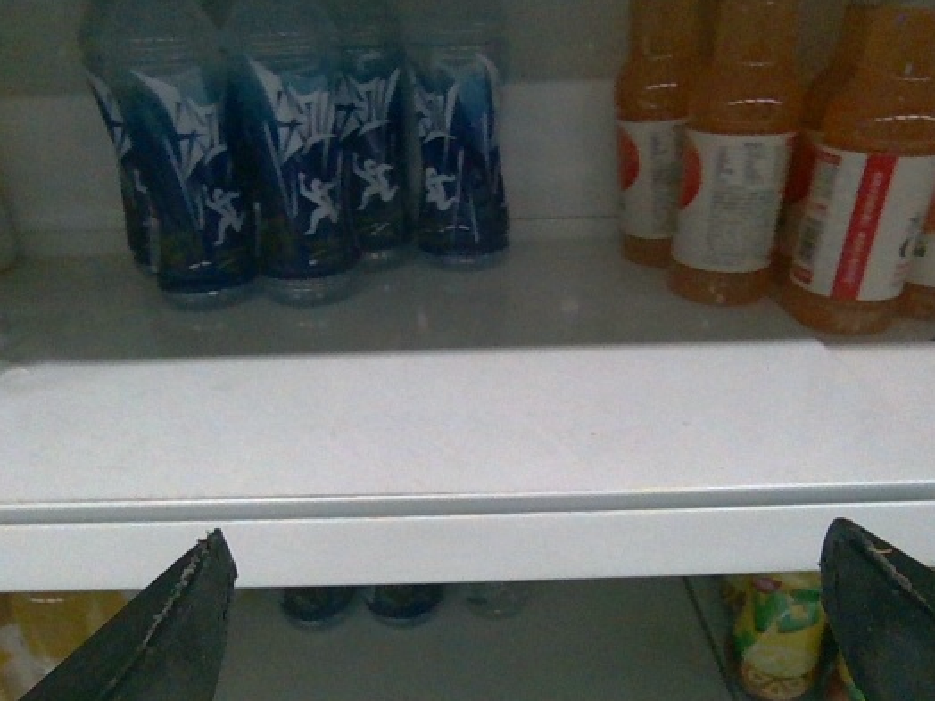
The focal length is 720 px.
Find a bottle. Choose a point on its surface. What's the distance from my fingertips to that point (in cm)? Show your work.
Where the fingertips would meet: pixel (521, 569), depth ~ 10.0 cm
Bottle: pixel (750, 95), depth ~ 39.8 cm
Forward = object depth - fingertip depth = 39.8 - 10.0 = 29.8 cm
Right of the fingertips ~ 15.4 cm
Down from the fingertips ~ -19.9 cm
Straight-line distance = sqrt(forward**2 + right**2 + down**2) = sqrt(29.8**2 + 15.4**2 + (-19.9)**2) = 39.0 cm
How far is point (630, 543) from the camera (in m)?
0.296
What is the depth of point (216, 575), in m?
0.093
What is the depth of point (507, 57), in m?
0.507
